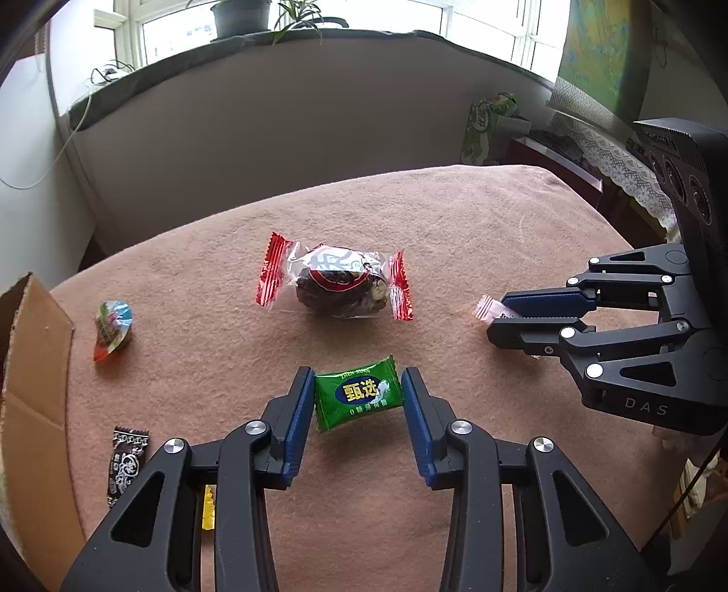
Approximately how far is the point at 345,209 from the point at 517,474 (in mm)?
215

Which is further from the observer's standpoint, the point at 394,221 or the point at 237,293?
the point at 394,221

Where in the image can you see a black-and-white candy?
[124,465]

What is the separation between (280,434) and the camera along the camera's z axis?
0.075 meters

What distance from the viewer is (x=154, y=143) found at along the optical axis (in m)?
0.410

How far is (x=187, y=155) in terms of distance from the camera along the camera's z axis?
47.3cm

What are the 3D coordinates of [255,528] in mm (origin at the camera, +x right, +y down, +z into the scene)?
(-22, 47, 42)

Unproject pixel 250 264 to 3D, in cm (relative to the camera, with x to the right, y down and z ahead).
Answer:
(-7.4, -2.7, 18.3)

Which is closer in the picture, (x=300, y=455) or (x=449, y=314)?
(x=300, y=455)

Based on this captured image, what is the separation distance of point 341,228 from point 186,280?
0.400ft

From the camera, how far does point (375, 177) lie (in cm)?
26.1

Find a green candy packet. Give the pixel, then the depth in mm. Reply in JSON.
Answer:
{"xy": [358, 399], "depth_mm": 114}

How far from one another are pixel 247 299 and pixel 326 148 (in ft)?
1.951

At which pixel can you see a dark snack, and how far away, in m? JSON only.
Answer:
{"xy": [334, 285], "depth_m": 0.141}

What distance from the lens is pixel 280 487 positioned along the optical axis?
66 millimetres

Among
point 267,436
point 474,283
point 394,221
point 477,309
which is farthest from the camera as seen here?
point 394,221

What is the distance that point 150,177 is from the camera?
1.512 feet

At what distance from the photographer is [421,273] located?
0.183 meters

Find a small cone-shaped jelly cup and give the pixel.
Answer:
(113,323)

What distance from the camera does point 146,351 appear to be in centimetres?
13.6

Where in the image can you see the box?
(31,364)

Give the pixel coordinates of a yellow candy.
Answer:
(208, 507)
